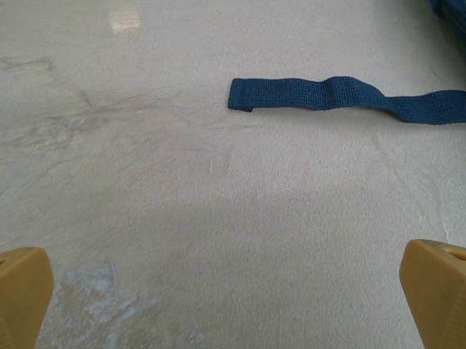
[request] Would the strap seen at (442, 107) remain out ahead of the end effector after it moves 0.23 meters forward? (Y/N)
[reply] N
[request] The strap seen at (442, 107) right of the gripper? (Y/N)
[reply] Y
